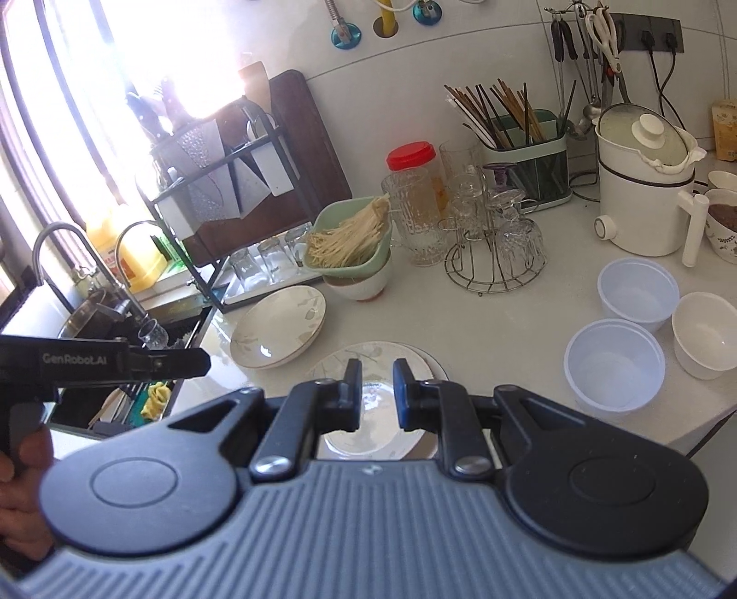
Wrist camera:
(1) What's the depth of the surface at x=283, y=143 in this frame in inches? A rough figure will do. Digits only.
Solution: 20
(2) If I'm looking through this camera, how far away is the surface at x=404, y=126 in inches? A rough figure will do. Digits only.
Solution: 23
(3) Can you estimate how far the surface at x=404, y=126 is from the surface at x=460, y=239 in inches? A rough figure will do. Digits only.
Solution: 10
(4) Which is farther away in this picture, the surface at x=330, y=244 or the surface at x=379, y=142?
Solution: surface at x=379, y=142
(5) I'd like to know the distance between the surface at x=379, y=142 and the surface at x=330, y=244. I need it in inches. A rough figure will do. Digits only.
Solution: 10
